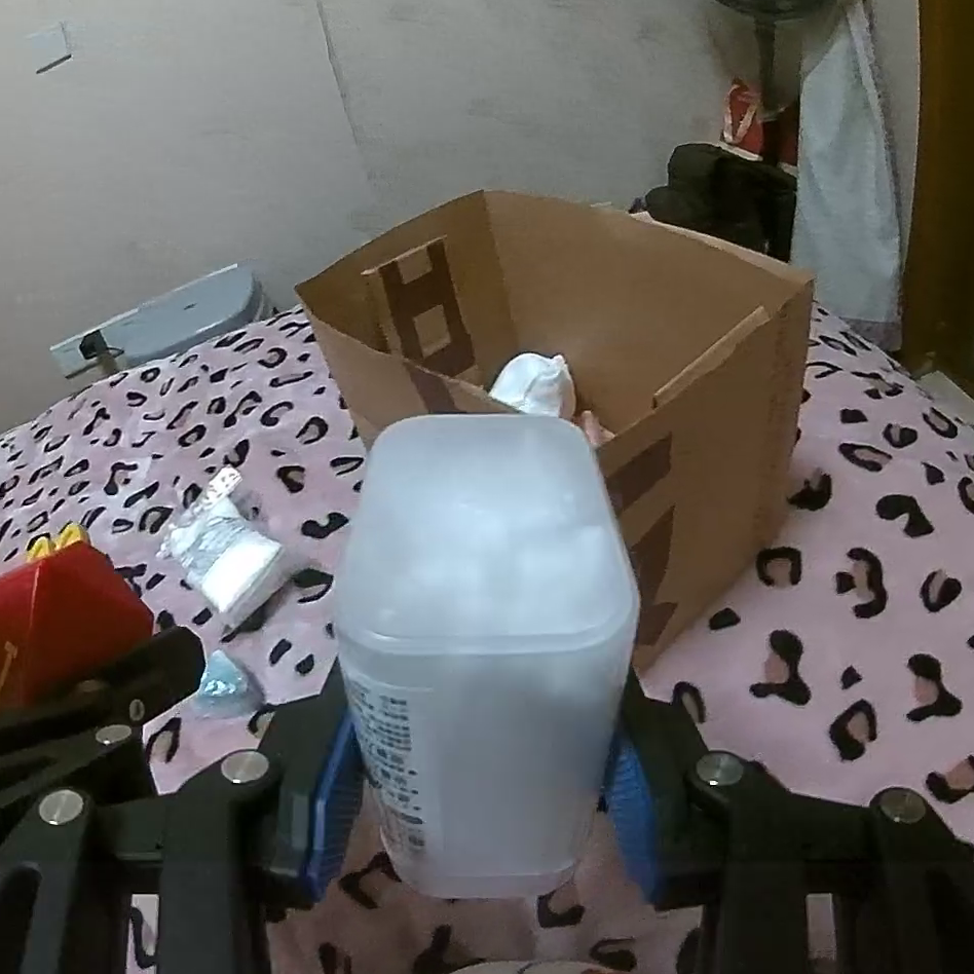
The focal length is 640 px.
Would the centre of the photo get closer to the red meal box at x=46, y=622 if the red meal box at x=46, y=622 were nudged slightly leftward?

no

With x growing to the right, is centre_x minus the red meal box at x=46, y=622's x less than zero?

no

